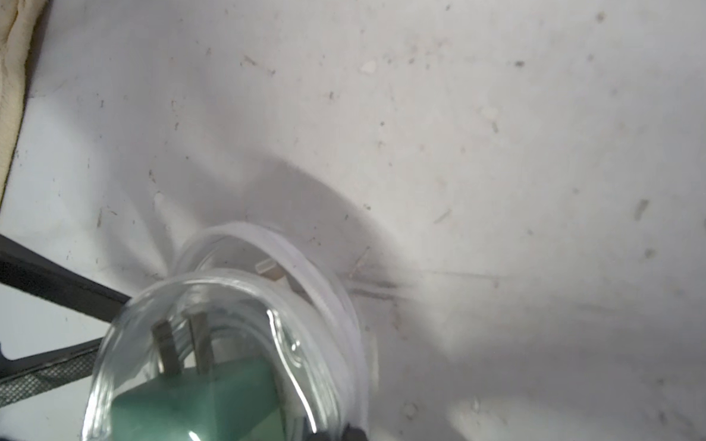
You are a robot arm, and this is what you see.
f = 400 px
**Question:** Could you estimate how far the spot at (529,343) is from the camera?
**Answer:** approximately 8.8 cm

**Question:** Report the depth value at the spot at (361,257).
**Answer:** approximately 10.8 cm

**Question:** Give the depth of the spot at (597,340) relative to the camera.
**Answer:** approximately 8.1 cm

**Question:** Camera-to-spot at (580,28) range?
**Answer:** approximately 8.0 cm

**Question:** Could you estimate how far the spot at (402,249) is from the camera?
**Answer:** approximately 10.2 cm

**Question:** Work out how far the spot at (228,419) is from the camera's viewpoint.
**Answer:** approximately 9.4 cm

